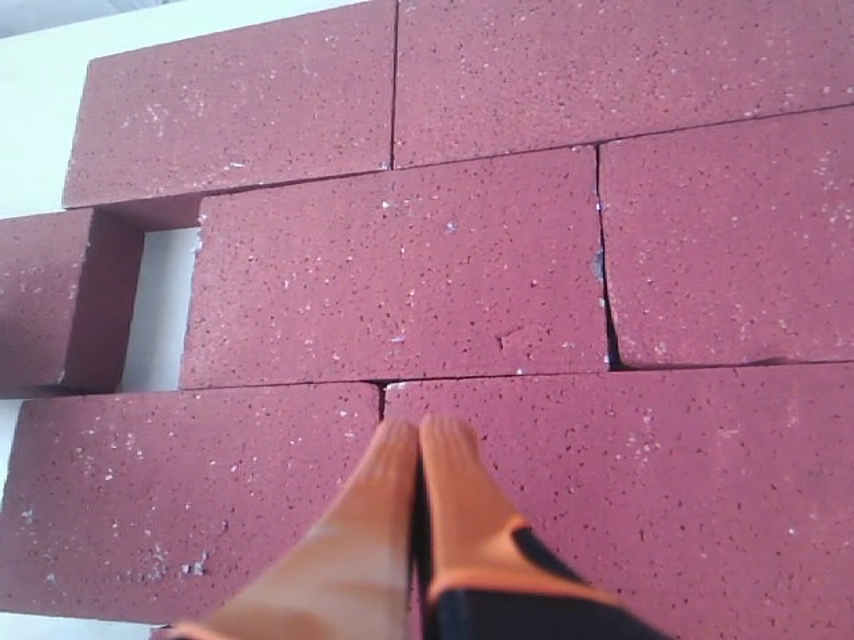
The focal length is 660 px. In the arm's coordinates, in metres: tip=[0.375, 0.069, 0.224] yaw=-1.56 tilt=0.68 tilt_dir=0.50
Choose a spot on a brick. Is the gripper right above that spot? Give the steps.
Brick: at (691, 490)
Going straight down, the gripper lands at: (568, 458)
Offset right in the picture ≈ 0.051 m
Offset up in the picture ≈ -0.012 m
Picture right, in the arm's axes = (cos(yaw), sin(yaw)) = (cos(-1.56), sin(-1.56)) = (0.011, -1.000)
Picture up, in the arm's axes = (-sin(yaw), cos(yaw)) = (1.000, 0.011)
Move = offset right * picture right + offset up * picture up = 0.051 * (0.011, -1.000) + (-0.012) * (1.000, 0.011) = (-0.011, -0.051) m
New position = tip + move = (0.375, 0.069) + (-0.011, -0.051) = (0.364, 0.018) m
Distance to move = sqrt((-0.011)^2 + (-0.051)^2) = 0.052 m
Lined up (within 0.02 m)? 0.052 >= 0.02, so no
